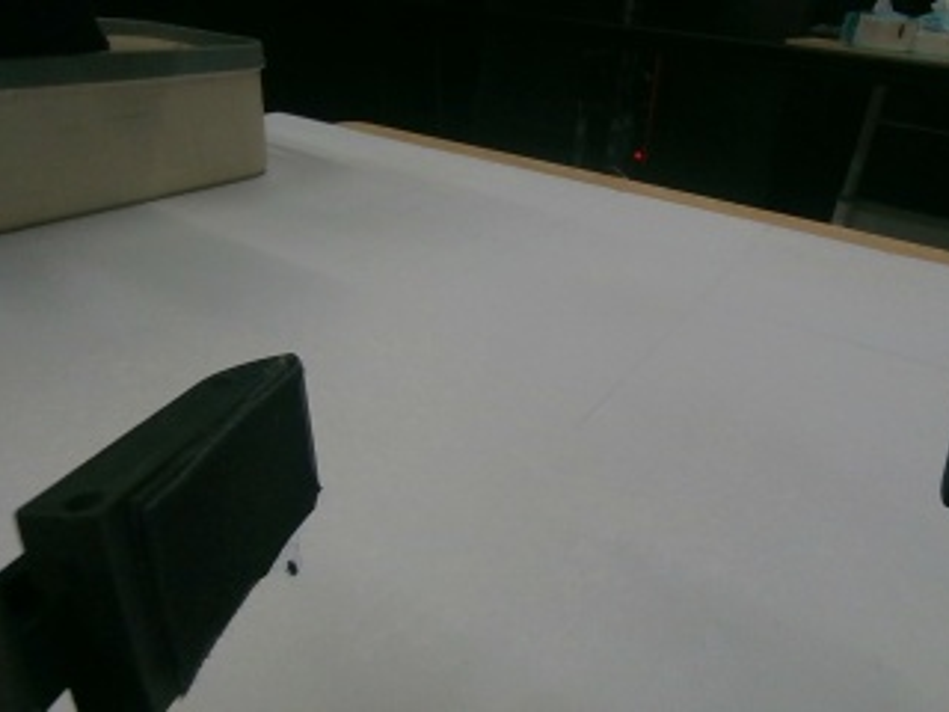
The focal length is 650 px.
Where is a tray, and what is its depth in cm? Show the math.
Location: (93, 146)
Edge pixels: (85, 56), (118, 207)
Span in the image = √((118 - 85)² + (207 - 56)²) = 155 px
Actual span ≈ 8.3 cm
Depth = focal length · actual span / span in the image = 650 · 8.3 / 155 = 34.8 cm
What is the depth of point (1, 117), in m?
0.33
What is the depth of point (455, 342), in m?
0.29
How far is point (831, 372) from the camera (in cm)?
29.0
